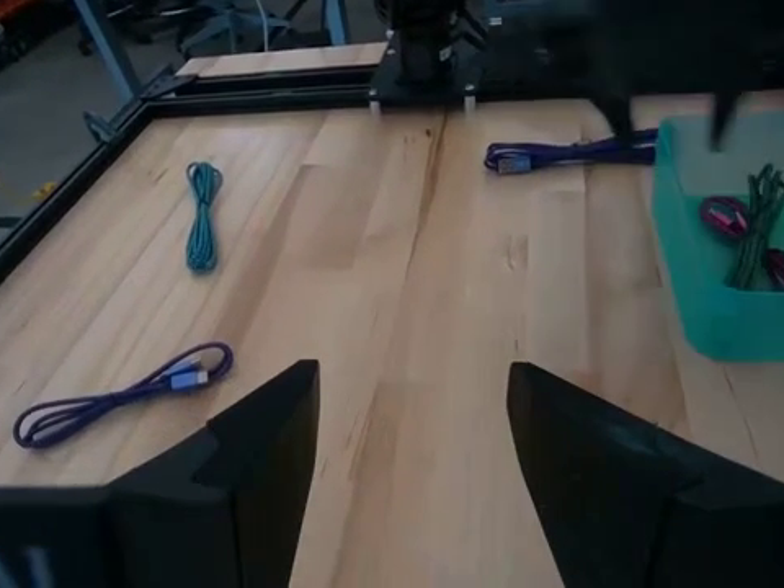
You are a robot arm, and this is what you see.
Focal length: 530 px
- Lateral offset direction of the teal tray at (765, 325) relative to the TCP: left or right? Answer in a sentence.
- To reach the teal tray at (765, 325), the hand has to go right.
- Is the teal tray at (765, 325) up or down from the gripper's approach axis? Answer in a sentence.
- For pointing at the teal tray at (765, 325), the required vertical shift in the gripper frame is down.
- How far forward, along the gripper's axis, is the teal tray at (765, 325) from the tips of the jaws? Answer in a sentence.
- The approach-axis offset between the TCP and the teal tray at (765, 325) is 177 millimeters.
